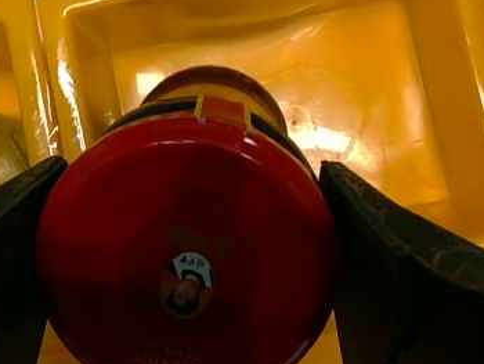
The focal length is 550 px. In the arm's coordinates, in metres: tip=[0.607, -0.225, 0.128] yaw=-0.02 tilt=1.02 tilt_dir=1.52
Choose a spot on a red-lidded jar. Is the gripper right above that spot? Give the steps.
Red-lidded jar: at (185, 277)
Spot straight below the gripper: (194, 170)
Error right in the image ~ -0.002 m
Error up in the image ~ -0.021 m
Image right, in the arm's axes = (cos(yaw), sin(yaw)) = (cos(-0.02), sin(-0.02)) = (1.000, -0.020)
Image up, in the arm's axes = (-sin(yaw), cos(yaw)) = (0.020, 1.000)
Move = error right * image right + error up * image up = -0.002 * (1.000, -0.020) + (-0.021) * (0.020, 1.000) = (-0.002, -0.021) m
Goal = tip + move = (0.607, -0.225) + (-0.002, -0.021) = (0.605, -0.246) m
Length of the move = sqrt((-0.002)**2 + (-0.021)**2) = 0.021 m
Lined up (within 0.02 m)? 0.021 >= 0.02, so no
